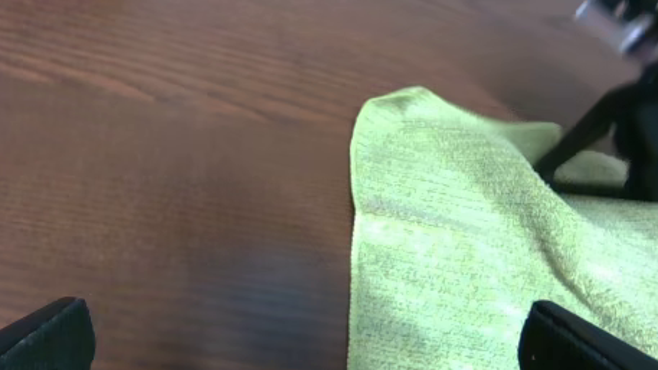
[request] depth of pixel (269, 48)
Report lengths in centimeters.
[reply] 36.4 cm
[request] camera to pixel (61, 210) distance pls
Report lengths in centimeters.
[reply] 23.2 cm
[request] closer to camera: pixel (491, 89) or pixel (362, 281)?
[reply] pixel (362, 281)
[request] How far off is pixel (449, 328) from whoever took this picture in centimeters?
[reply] 25.6 cm
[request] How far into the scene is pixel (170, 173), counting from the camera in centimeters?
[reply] 26.5 cm
